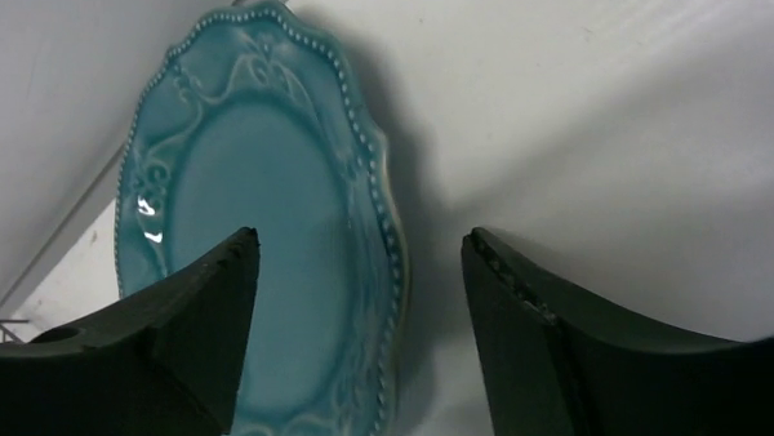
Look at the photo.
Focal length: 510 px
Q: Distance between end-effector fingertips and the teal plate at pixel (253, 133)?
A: 86 mm
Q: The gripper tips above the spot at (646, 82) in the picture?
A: no
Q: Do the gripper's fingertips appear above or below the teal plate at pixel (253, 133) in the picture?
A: below
